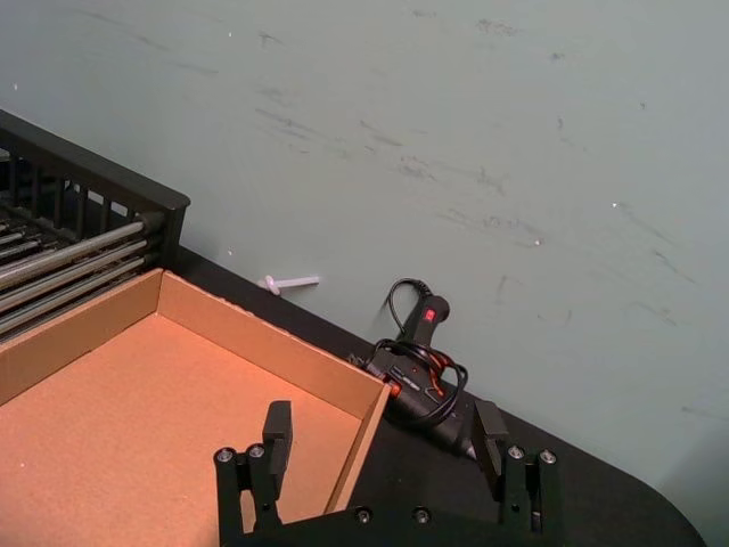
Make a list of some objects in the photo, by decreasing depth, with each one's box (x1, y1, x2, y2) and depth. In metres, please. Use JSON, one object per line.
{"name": "white plastic stick", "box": [257, 276, 320, 295], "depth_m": 0.452}
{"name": "black metal roller rack", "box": [0, 111, 190, 341], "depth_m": 0.372}
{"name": "cardboard box", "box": [0, 270, 388, 547], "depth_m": 0.274}

